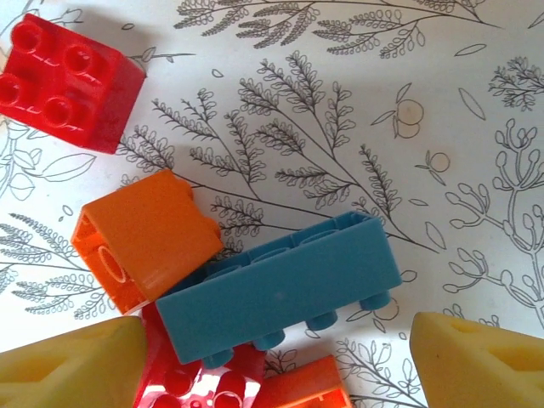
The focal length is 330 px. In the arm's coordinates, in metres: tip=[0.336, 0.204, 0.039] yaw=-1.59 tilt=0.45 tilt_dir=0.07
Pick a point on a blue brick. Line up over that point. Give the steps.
Blue brick: pixel (293, 280)
Where the gripper would land: (278, 330)
Gap right in the image ≈ 0.004 m
Gap up in the image ≈ 0.016 m
Image right, in the arm's axes = (cos(yaw), sin(yaw)) = (cos(-1.59), sin(-1.59)) = (-0.019, -1.000)
Image up, in the arm's axes = (-sin(yaw), cos(yaw)) = (1.000, -0.019)
Move = gap right * image right + gap up * image up = 0.004 * (-0.019, -1.000) + 0.016 * (1.000, -0.019) = (0.016, -0.004) m
Goal = tip + move = (0.336, 0.204) + (0.016, -0.004) = (0.352, 0.200) m
Distance to move = sqrt(0.016^2 + (-0.004)^2) = 0.016 m
Lined up to begin with (within 0.02 m)? 0.016 < 0.02, so yes
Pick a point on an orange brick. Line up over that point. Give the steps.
Orange brick: pixel (142, 237)
Where the gripper would land: (278, 330)
Gap right in the image ≈ -0.039 m
Gap up in the image ≈ 0.027 m
Image right, in the arm's axes = (cos(yaw), sin(yaw)) = (cos(-1.59), sin(-1.59)) = (-0.019, -1.000)
Image up, in the arm's axes = (-sin(yaw), cos(yaw)) = (1.000, -0.019)
Move = gap right * image right + gap up * image up = -0.039 * (-0.019, -1.000) + 0.027 * (1.000, -0.019) = (0.028, 0.038) m
Goal = tip + move = (0.336, 0.204) + (0.028, 0.038) = (0.364, 0.242) m
Distance to move = sqrt(0.028^2 + 0.038^2) = 0.047 m
Lined up to begin with (within 0.02 m)? 0.047 >= 0.02, so no
